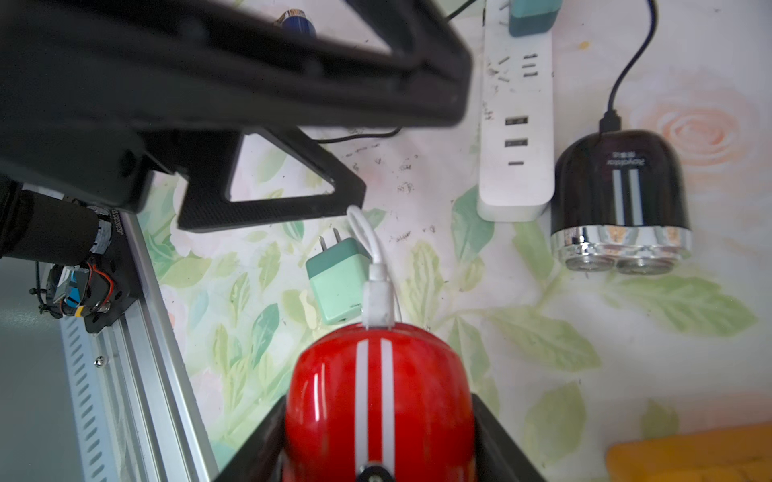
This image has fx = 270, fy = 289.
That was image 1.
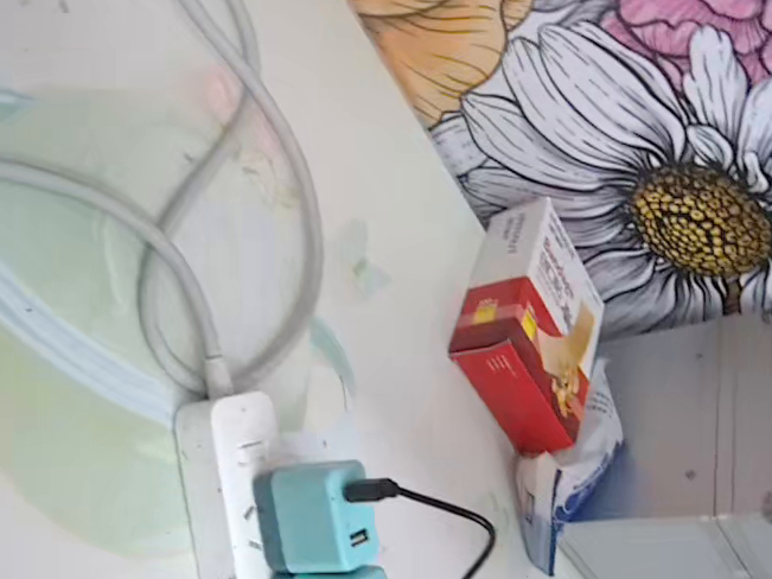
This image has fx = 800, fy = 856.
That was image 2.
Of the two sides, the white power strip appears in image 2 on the left.
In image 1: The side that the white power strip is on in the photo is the right.
